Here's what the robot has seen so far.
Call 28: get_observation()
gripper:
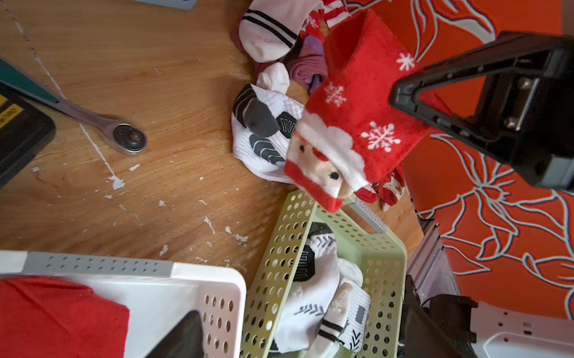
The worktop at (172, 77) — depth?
about 32.0 cm
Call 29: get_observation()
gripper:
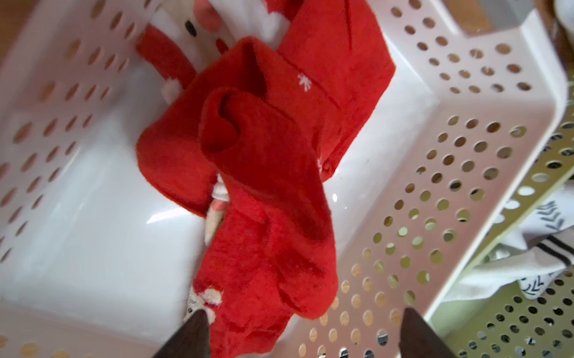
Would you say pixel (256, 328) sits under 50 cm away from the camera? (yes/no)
yes
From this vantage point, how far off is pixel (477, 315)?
about 31.0 cm
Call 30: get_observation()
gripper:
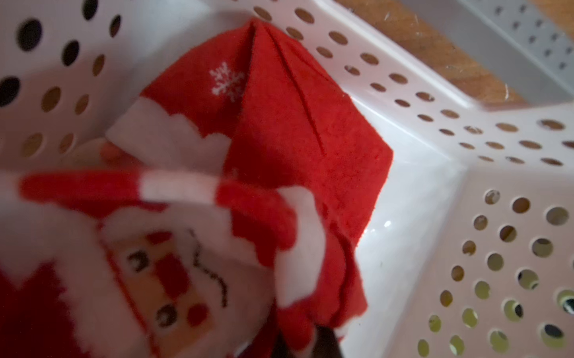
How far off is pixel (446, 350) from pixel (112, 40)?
about 20.0 cm
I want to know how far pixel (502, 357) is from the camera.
about 11.4 cm
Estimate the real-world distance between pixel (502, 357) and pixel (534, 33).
about 12.3 cm
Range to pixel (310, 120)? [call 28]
about 19.9 cm
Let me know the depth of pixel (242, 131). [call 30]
about 10.8 cm
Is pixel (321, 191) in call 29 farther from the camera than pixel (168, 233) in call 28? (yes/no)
no
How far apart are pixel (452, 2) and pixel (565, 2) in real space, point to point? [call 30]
about 18.5 cm
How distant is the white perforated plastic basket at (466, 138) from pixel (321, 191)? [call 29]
about 13.0 cm
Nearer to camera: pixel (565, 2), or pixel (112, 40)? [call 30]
pixel (112, 40)
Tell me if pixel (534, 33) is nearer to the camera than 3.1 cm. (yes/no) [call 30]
no
